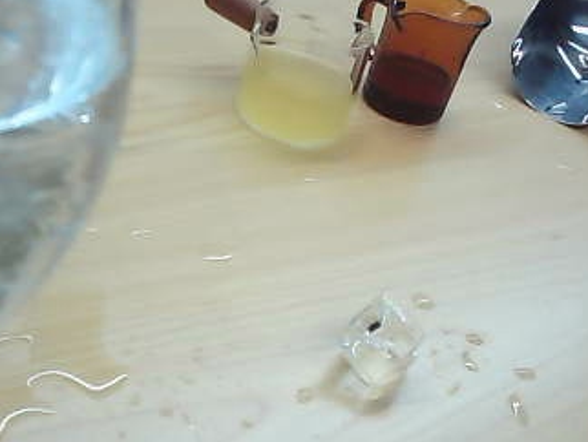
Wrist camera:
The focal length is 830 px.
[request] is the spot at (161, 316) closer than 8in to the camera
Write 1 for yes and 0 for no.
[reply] 0
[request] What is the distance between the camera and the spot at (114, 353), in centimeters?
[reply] 27.9cm
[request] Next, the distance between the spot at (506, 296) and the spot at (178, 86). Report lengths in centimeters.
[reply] 20.5cm
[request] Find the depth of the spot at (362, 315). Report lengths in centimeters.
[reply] 32.2cm
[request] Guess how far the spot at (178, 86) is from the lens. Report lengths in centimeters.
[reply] 44.8cm
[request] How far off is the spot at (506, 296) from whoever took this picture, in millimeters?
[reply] 364mm
